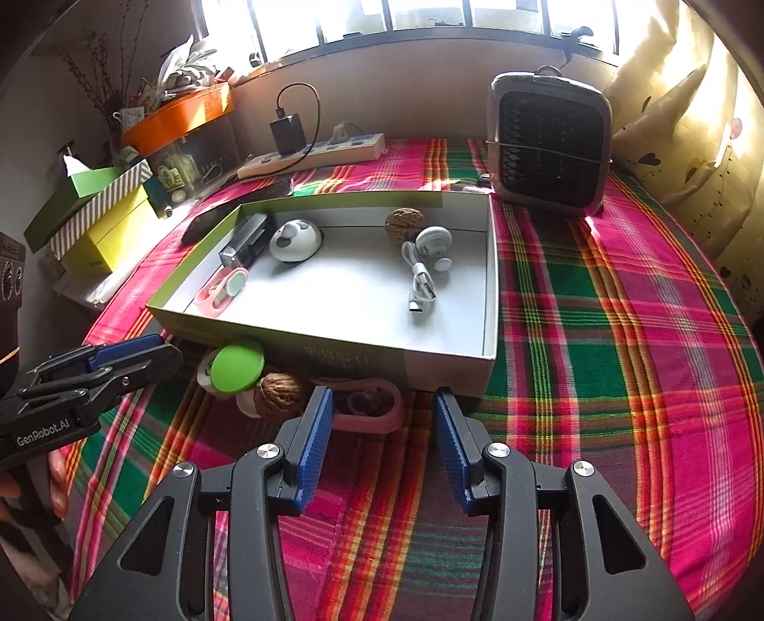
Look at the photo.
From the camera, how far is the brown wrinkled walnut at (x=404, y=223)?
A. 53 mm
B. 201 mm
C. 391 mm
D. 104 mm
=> B
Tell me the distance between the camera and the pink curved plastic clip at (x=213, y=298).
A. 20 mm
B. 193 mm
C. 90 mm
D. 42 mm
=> B
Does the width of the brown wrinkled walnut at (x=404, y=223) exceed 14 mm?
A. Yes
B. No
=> A
